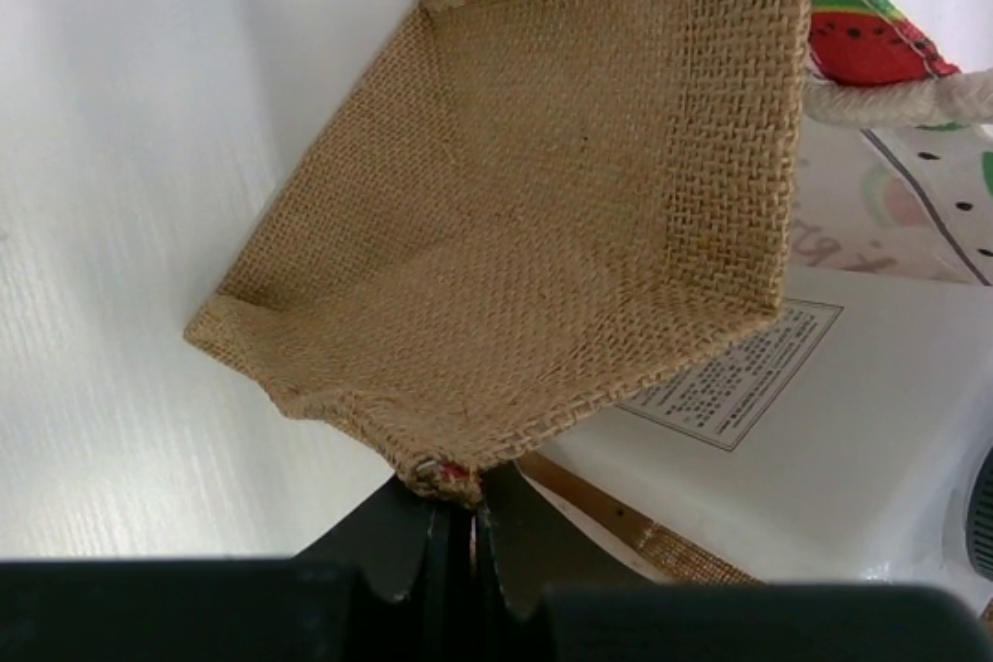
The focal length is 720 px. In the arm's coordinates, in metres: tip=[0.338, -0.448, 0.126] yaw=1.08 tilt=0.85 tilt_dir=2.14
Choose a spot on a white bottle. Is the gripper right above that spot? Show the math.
White bottle: at (861, 435)
Where the gripper would land: (314, 361)
Error right in the picture ≈ 0.068 m
Error up in the picture ≈ 0.001 m
Picture right, in the arm's axes = (cos(yaw), sin(yaw)) = (cos(1.08), sin(1.08)) = (0.471, 0.882)
Picture up, in the arm's axes = (-sin(yaw), cos(yaw)) = (-0.882, 0.471)
Move = error right × picture right + error up × picture up = 0.068 × (0.471, 0.882) + 0.001 × (-0.882, 0.471) = (0.031, 0.060) m
Target = tip + move = (0.338, -0.448) + (0.031, 0.060) = (0.369, -0.388) m
Distance to move = √(0.031² + 0.060²) = 0.068 m
Lined up (within 0.02 m)? 0.068 ≥ 0.02, so no
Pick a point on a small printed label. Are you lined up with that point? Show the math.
Small printed label: at (714, 400)
Where the gripper would land: (314, 361)
Error right in the picture ≈ 0.068 m
Error up in the picture ≈ 0.001 m
Picture right, in the arm's axes = (cos(yaw), sin(yaw)) = (cos(1.08), sin(1.08)) = (0.471, 0.882)
Picture up, in the arm's axes = (-sin(yaw), cos(yaw)) = (-0.882, 0.471)
Move = error right × picture right + error up × picture up = 0.068 × (0.471, 0.882) + 0.001 × (-0.882, 0.471) = (0.031, 0.060) m
Target = tip + move = (0.338, -0.448) + (0.031, 0.060) = (0.369, -0.388) m
Distance to move = √(0.031² + 0.060²) = 0.068 m
Lined up (within 0.02 m)? 0.068 ≥ 0.02, so no
